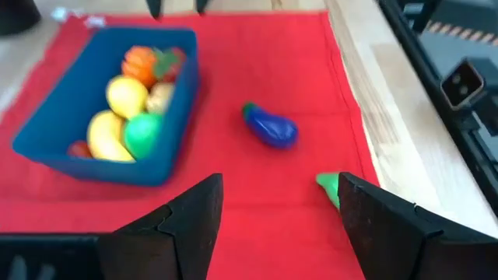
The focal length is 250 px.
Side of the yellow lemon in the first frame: left.
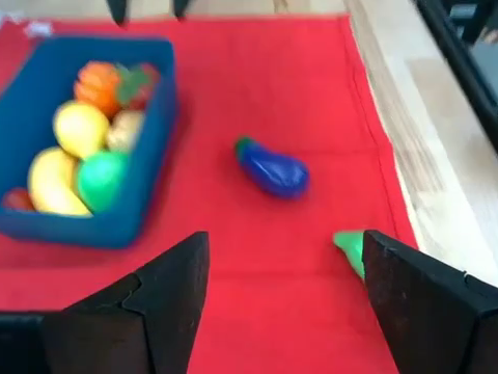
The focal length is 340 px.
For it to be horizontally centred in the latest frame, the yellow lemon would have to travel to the right.
